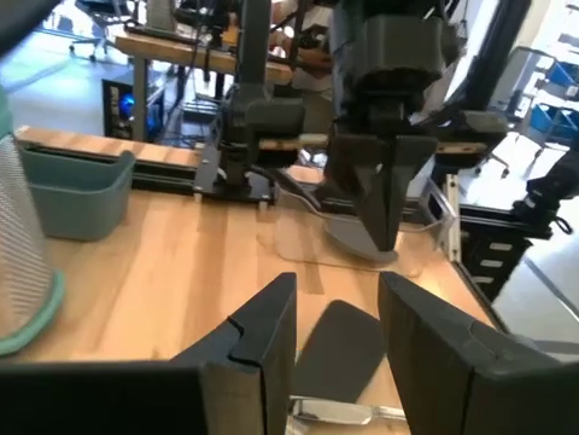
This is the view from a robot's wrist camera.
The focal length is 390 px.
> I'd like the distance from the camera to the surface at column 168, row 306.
43.9 centimeters
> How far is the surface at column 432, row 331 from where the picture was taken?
7.0 centimeters
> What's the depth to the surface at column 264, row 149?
28.7 centimeters
